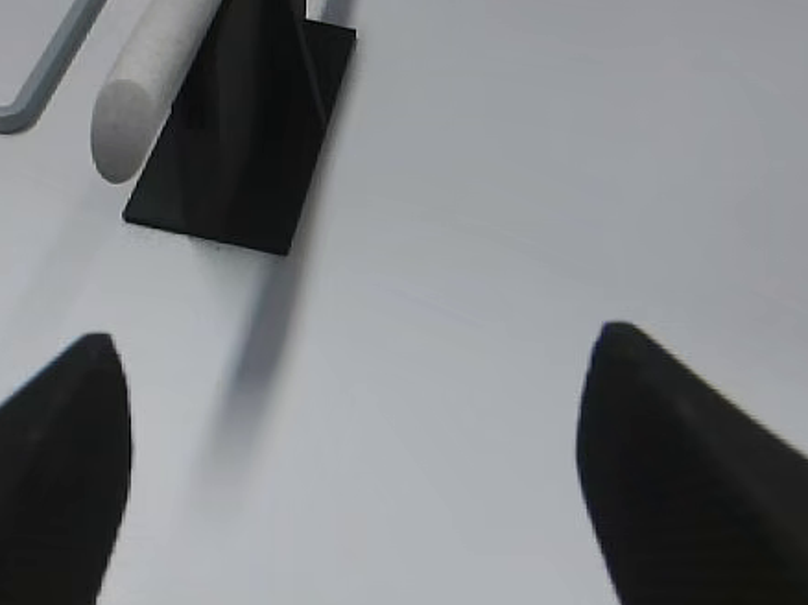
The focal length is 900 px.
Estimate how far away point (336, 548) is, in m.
0.338
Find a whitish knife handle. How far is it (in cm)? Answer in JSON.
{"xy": [152, 67], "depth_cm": 27.2}
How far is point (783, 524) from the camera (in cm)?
7.6
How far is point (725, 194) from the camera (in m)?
0.459
